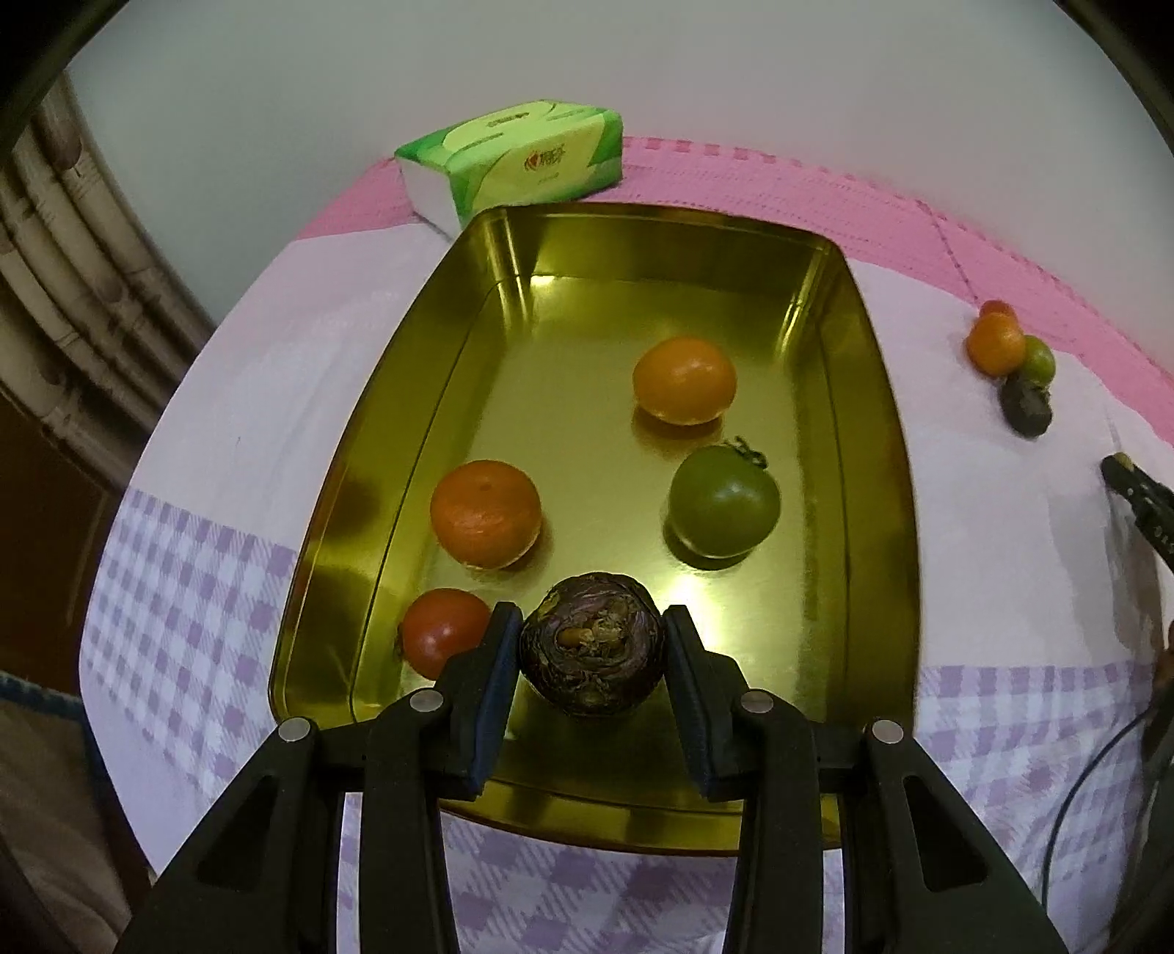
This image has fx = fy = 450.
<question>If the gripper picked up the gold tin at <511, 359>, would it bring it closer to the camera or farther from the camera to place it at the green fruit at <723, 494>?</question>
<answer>closer</answer>
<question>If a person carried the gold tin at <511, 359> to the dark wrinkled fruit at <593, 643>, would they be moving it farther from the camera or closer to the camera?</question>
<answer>closer</answer>
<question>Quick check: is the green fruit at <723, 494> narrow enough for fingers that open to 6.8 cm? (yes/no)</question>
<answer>Yes.</answer>
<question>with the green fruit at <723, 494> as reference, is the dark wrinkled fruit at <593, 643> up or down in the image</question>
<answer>down</answer>
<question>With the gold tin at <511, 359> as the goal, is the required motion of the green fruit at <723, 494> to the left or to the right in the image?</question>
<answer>left</answer>
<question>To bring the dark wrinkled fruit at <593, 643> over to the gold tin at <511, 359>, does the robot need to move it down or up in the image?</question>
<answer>up</answer>
